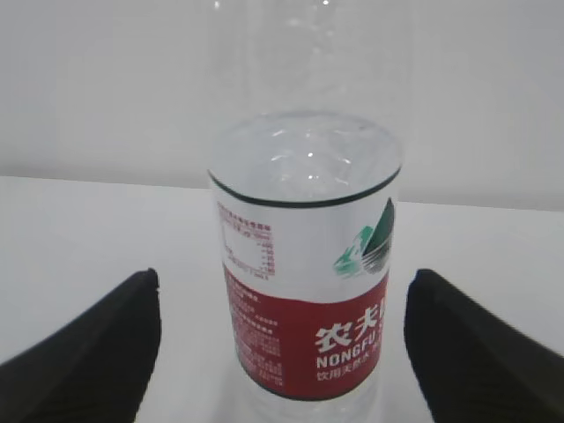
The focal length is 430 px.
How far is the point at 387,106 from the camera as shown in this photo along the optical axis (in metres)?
0.315

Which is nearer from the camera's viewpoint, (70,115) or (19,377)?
(19,377)

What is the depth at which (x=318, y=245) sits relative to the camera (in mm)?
124

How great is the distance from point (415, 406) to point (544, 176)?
216 millimetres

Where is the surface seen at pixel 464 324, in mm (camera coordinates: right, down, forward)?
(35, 25, 84)

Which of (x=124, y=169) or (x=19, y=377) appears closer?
(x=19, y=377)

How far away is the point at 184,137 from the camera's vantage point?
363 millimetres

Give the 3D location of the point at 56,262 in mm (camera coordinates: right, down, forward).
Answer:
(-154, 45, 296)

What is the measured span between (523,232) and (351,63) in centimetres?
16.6

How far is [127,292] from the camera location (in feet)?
0.323

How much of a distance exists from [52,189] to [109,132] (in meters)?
0.071

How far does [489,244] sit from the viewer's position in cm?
28.9

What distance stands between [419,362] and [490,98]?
25.1cm

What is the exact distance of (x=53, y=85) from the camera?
1.174 feet

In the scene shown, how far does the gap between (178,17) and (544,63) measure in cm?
24.7

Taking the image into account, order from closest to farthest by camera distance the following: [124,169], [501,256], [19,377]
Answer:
1. [19,377]
2. [501,256]
3. [124,169]

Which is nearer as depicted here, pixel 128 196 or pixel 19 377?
pixel 19 377

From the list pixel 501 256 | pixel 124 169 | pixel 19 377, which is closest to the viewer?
pixel 19 377

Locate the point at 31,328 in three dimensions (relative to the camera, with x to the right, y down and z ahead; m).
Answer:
(-0.143, 0.075, 0.248)

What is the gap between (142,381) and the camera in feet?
0.316

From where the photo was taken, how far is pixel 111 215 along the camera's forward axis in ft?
1.116

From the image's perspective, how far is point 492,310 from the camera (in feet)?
0.791

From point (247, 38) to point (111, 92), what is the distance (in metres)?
0.125
